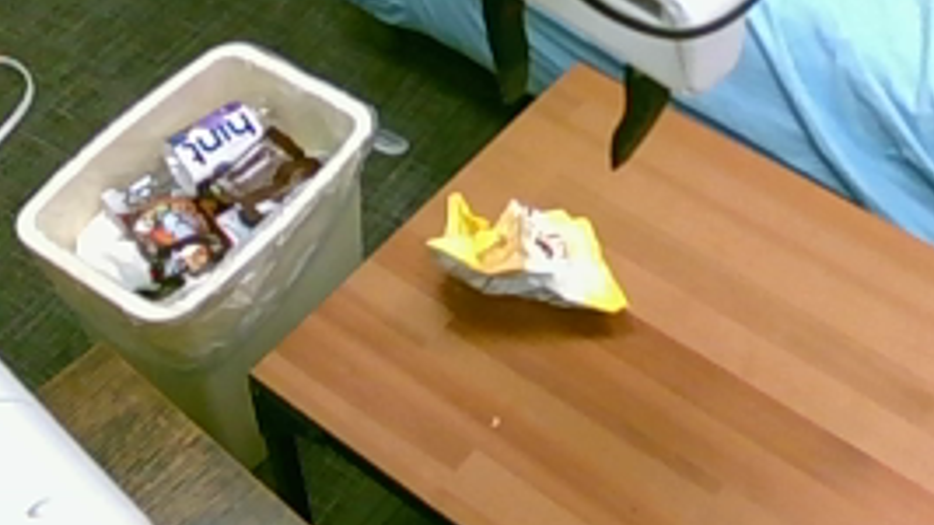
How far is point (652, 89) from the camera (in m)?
0.794
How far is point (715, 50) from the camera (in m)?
0.730
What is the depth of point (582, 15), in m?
0.775
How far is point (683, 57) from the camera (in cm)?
72.8
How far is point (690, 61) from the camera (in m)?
0.725
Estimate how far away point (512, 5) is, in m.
0.831
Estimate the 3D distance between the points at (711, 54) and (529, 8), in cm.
15.0
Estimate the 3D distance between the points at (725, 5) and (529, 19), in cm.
16.2
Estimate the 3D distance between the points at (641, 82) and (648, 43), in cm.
3.8
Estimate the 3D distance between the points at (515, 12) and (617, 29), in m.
0.093
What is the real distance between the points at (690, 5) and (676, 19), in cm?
1.7
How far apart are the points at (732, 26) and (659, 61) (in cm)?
4.3
